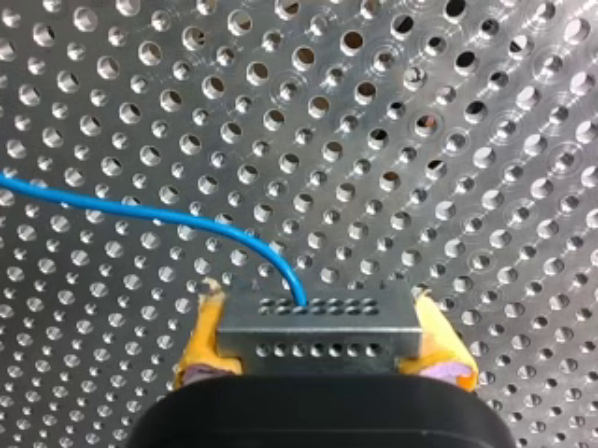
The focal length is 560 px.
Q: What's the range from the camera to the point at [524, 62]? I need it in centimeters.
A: Roughly 21.7 centimeters
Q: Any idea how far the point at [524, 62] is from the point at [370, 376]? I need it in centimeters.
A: Roughly 17.4 centimeters
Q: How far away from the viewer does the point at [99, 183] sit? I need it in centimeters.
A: Roughly 26.7 centimeters
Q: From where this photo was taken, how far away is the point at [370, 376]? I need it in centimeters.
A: Roughly 8.6 centimeters
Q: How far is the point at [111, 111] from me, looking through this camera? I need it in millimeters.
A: Roughly 249 millimeters
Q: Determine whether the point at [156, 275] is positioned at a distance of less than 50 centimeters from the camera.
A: Yes
